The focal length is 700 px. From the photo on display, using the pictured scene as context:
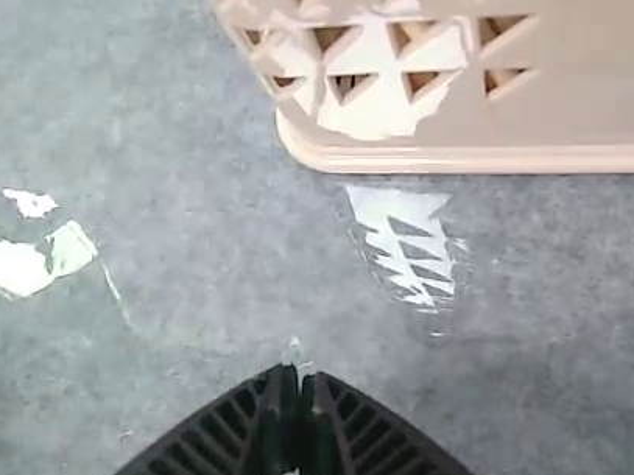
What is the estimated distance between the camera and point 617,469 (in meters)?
0.140

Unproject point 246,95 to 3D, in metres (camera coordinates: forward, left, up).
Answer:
(0.205, 0.020, 0.040)

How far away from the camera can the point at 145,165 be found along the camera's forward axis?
0.205 meters

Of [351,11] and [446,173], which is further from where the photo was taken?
[446,173]

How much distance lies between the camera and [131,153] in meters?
0.209

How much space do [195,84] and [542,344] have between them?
0.124 metres

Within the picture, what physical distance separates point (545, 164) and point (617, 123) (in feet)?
0.065

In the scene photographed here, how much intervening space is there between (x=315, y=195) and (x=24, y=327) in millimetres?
87

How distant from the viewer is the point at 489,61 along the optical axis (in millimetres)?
136

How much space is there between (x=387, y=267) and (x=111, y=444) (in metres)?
0.081

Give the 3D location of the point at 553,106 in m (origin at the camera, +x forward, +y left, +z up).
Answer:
(0.147, -0.050, 0.027)

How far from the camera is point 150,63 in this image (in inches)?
8.65

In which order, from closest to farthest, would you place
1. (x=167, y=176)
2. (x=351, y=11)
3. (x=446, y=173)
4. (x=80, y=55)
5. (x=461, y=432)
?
(x=351, y=11) → (x=461, y=432) → (x=446, y=173) → (x=167, y=176) → (x=80, y=55)

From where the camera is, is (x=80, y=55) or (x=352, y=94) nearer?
(x=352, y=94)

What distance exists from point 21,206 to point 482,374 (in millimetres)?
142

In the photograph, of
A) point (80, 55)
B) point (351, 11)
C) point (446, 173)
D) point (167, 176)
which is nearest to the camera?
point (351, 11)

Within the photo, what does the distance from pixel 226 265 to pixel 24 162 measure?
3.06 inches

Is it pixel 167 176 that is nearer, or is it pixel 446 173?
pixel 446 173

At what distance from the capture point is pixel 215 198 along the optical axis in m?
0.194

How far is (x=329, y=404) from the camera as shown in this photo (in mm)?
120

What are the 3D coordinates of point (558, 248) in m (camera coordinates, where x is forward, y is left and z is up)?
(0.162, -0.056, -0.003)

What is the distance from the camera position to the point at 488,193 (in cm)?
17.2

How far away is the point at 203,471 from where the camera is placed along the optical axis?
0.101 m
